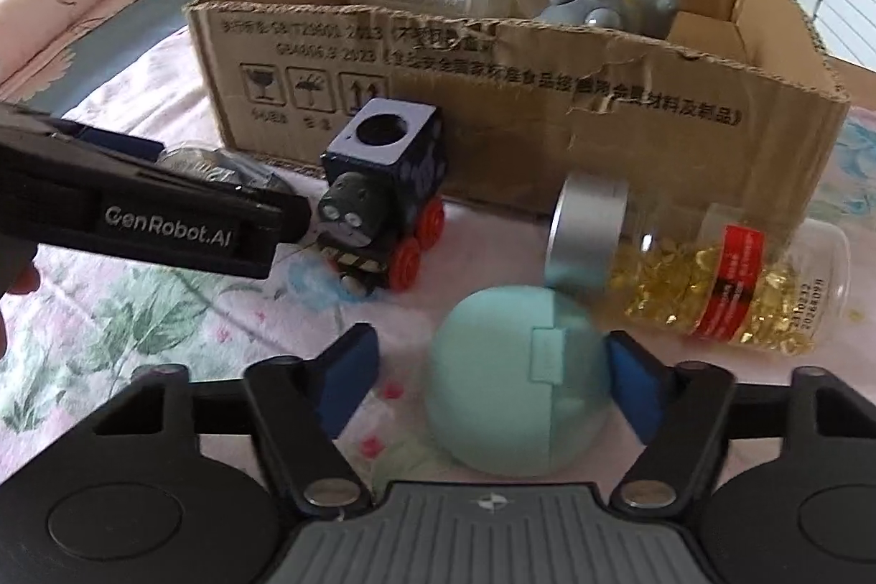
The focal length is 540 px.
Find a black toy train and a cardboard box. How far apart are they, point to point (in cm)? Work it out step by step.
Black toy train: pixel (380, 209), depth ≈ 15.8 cm
Cardboard box: pixel (739, 128), depth ≈ 15.3 cm
Gap in the image plane ≈ 11.3 cm
Depth gap = 15.8 − 15.3 = 0.5 cm
Straight-line distance = √(gap in the image plane² + depth gap²) = √(11.3² + 0.5²) = 11.3 cm
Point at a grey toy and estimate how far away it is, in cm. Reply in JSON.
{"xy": [635, 8], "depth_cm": 24.6}
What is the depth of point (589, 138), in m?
0.173
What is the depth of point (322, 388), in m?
0.093
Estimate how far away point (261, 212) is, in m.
0.124
